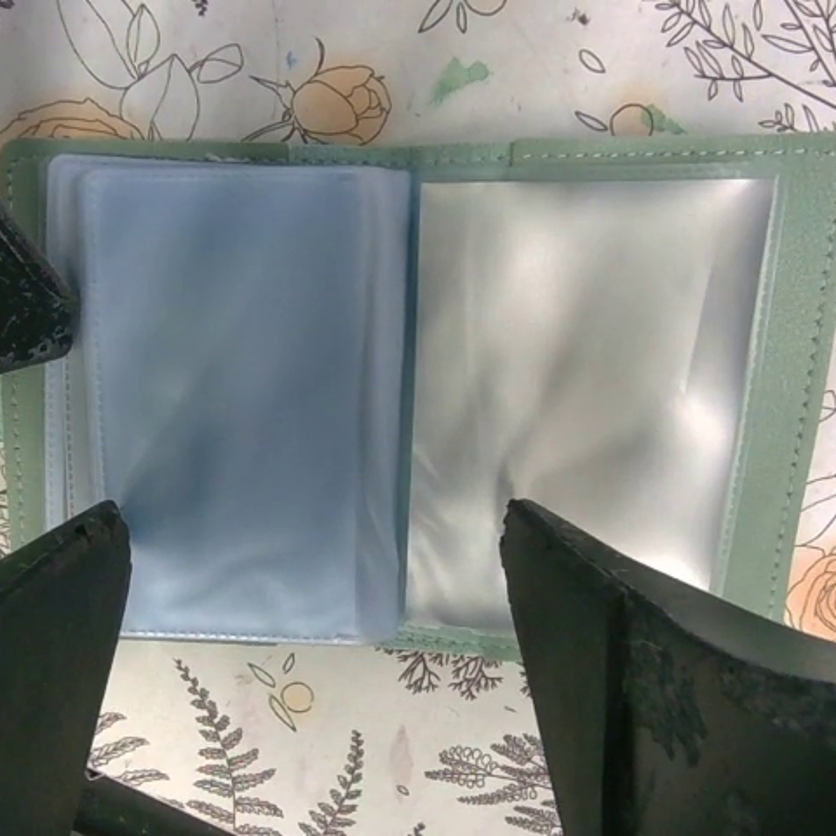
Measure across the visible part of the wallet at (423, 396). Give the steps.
Real span ≈ 17.0 cm
Opposite edges: (1, 399), (820, 395)
Apparent span = √((820 − 1)² + (399 − 395)²) = 819 px
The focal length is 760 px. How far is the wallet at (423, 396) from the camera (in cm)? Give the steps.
Distance = focal length × real span ÷ apparent span = 760 × 17.0 ÷ 819 = 15.8 cm
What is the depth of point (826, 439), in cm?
15.9
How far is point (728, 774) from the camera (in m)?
0.067
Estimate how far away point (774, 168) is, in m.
0.147
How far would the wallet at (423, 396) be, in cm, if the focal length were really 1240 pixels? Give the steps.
Distance = focal length × real span ÷ apparent span = 1240 × 17.0 ÷ 819 = 25.7 cm
